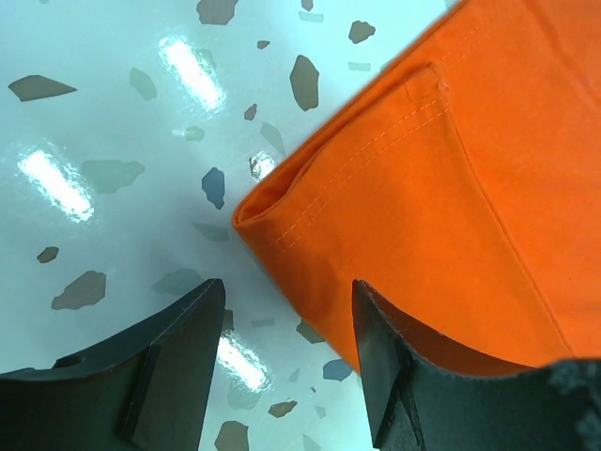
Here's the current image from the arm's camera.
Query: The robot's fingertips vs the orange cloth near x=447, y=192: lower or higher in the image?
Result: Lower.
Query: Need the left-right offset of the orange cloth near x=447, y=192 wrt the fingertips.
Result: Right: 7.7 centimeters.
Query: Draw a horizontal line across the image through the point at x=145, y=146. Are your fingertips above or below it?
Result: Below.
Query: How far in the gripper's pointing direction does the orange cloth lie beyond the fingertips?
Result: Roughly 5.1 centimeters.
